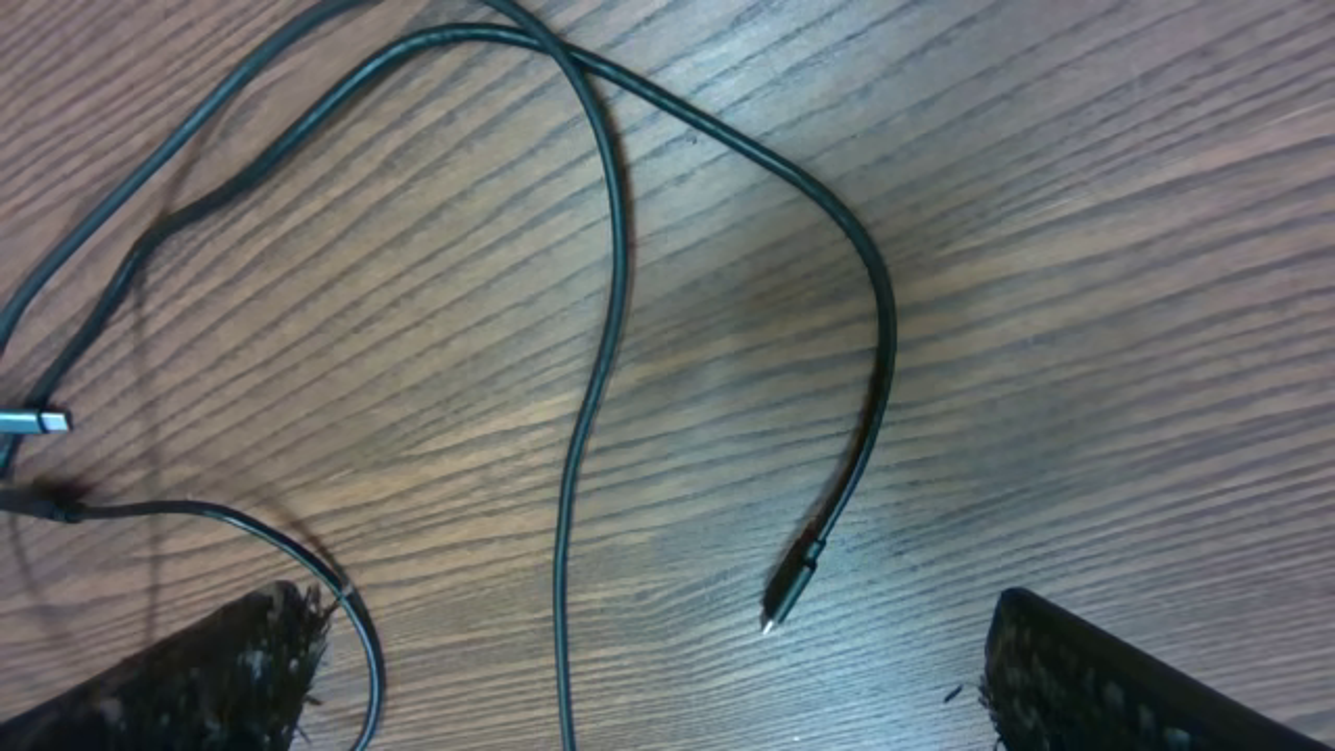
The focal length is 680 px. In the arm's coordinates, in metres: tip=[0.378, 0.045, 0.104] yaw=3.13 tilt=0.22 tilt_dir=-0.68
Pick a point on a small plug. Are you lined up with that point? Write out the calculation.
Small plug: at (795, 572)
Going straight down, the gripper lands at: (727, 382)
Offset right in the image ≈ 0.024 m
Offset up in the image ≈ -0.057 m
Image right, in the arm's axes = (cos(yaw), sin(yaw)) = (cos(3.13), sin(3.13)) = (-1.000, 0.012)
Image up, in the arm's axes = (-sin(yaw), cos(yaw)) = (-0.012, -1.000)
Move = offset right × image right + offset up × image up = 0.024 × (-1.000, 0.012) + (-0.057) × (-0.012, -1.000) = (-0.023, 0.057) m
Target = tip + move = (0.378, 0.045) + (-0.023, 0.057) = (0.355, 0.102) m
Distance to move = √((-0.023)² + 0.057²) = 0.061 m
Lined up (within 0.02 m)? 0.061 ≥ 0.02, so no
